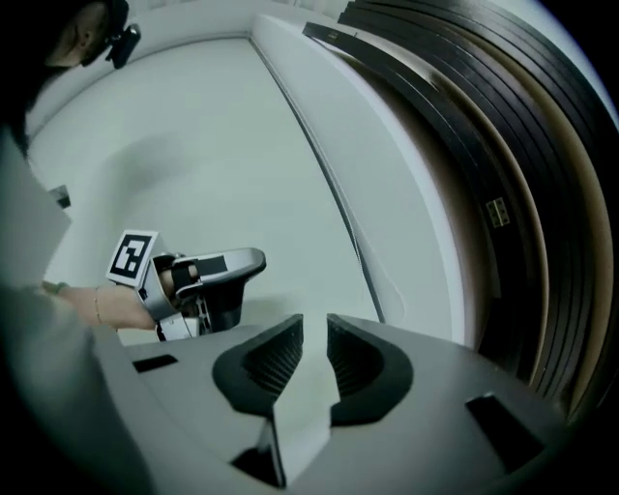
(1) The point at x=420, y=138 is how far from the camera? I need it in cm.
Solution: Around 22.9 cm.
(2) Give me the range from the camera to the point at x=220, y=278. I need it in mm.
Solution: That's 151 mm.
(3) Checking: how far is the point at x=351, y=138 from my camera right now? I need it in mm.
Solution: It's about 312 mm away.
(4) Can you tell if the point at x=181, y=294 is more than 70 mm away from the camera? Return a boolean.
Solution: true
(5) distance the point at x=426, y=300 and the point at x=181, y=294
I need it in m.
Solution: ~0.456 m
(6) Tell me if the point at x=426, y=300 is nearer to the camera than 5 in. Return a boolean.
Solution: false
